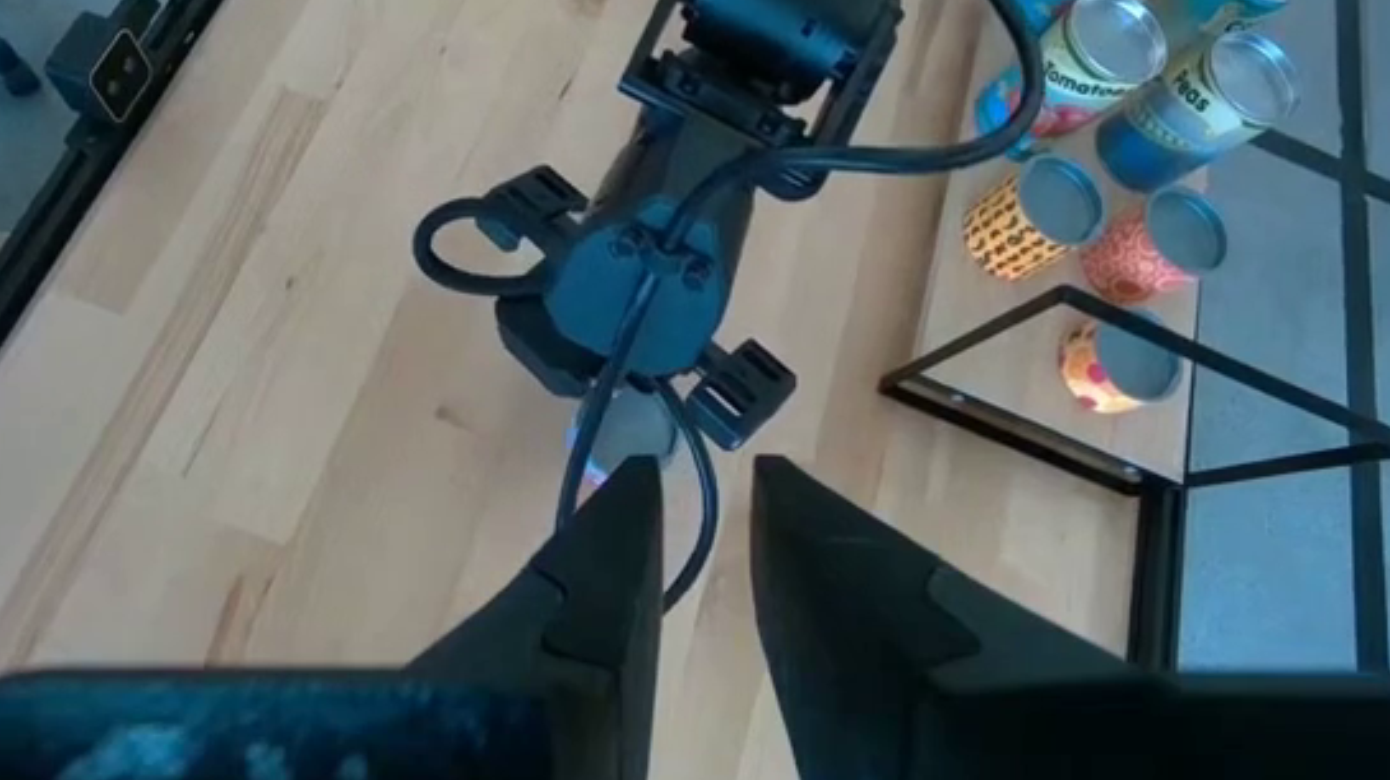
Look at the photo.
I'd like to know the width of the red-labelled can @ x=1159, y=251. 2.4 inches
